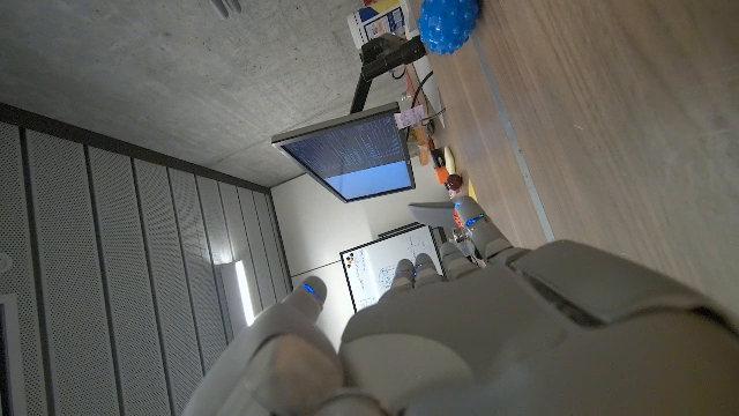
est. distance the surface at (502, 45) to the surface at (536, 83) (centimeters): 6
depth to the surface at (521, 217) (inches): 13
